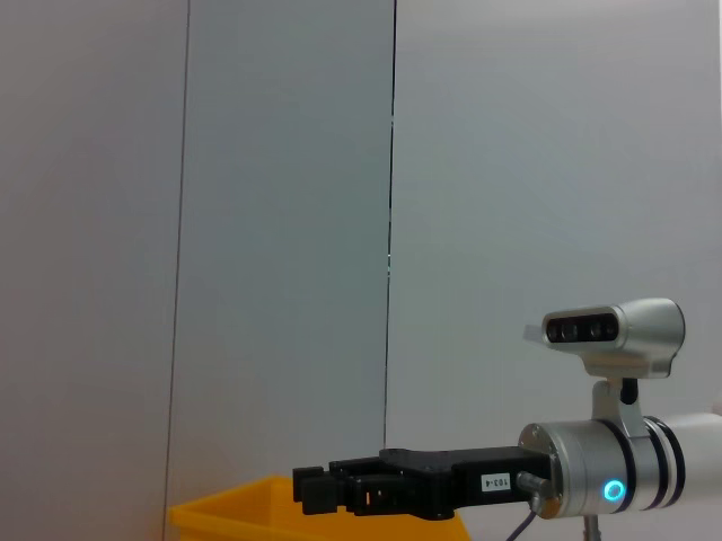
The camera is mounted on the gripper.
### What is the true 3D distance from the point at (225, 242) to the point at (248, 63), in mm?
183 mm

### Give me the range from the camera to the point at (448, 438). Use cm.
88.9 cm

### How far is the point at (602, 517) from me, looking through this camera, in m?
0.804 m

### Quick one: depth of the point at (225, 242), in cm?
63.9 cm

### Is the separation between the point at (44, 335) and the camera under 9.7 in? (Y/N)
N

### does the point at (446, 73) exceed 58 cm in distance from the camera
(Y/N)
Y

